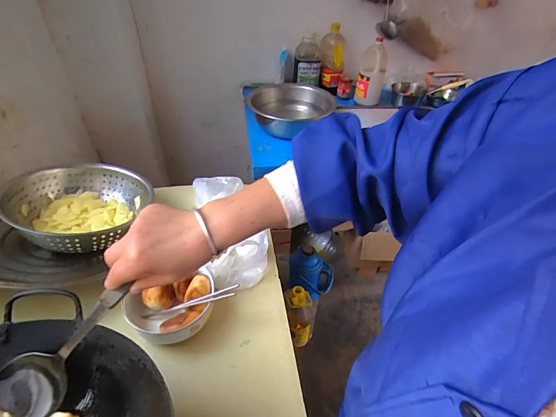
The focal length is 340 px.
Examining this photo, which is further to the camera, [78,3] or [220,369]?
[78,3]

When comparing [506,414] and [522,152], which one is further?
[522,152]

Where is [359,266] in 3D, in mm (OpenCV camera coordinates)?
(400, 284, 1632)

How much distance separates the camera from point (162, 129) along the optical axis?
167.3 cm

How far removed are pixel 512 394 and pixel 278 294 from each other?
63.2 centimetres

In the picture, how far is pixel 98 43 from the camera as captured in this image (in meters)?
1.278

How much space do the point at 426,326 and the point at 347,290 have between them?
1.393 meters

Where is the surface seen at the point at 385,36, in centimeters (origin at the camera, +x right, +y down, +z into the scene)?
(47.7, -75.9, 146.7)

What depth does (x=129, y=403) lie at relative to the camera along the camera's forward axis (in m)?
0.473

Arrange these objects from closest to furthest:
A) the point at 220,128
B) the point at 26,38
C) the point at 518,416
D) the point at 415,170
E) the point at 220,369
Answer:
the point at 518,416, the point at 415,170, the point at 220,369, the point at 26,38, the point at 220,128

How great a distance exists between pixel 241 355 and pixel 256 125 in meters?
0.833

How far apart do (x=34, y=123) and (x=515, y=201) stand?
4.303 feet

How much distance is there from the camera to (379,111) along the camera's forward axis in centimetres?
139.3

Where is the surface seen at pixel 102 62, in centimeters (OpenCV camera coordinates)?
(-67.2, -56.3, 131.6)

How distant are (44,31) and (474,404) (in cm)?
149.5

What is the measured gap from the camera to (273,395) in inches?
24.28

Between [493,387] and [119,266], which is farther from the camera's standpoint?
[119,266]

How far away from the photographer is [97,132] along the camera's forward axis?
4.734ft

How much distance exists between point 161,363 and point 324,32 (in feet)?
4.654

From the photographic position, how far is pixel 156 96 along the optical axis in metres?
1.587

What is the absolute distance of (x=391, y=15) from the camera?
1.445 metres

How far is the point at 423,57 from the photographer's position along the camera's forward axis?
159.5cm

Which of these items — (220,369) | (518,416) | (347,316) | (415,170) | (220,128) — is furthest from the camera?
(220,128)
